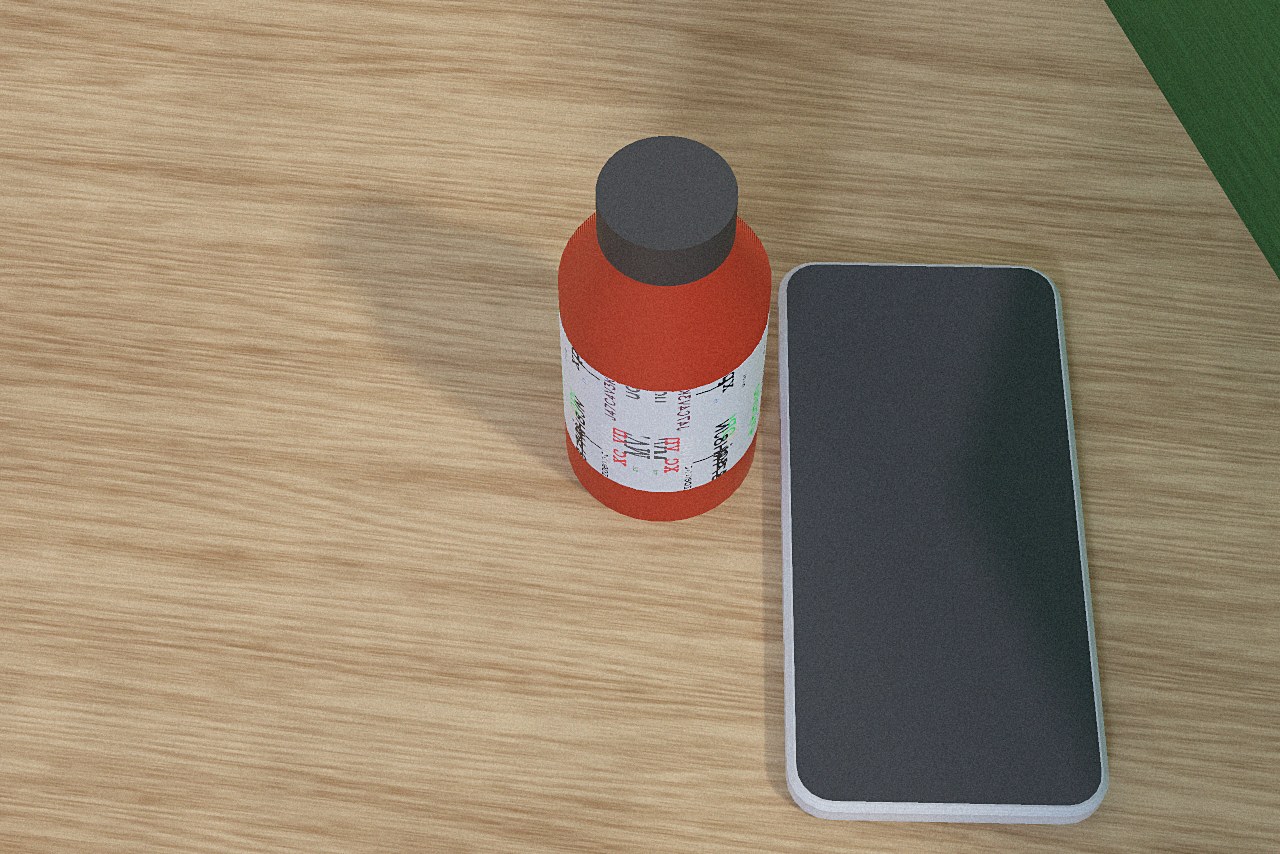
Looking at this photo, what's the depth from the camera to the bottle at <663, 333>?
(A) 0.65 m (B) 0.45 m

B

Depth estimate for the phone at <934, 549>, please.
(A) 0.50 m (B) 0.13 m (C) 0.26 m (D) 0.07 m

A

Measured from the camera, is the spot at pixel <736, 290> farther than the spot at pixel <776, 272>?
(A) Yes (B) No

B

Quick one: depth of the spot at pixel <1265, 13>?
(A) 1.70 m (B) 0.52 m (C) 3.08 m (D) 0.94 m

B

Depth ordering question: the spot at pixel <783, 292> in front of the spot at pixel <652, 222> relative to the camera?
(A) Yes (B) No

B

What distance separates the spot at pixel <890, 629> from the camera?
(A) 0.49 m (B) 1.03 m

A

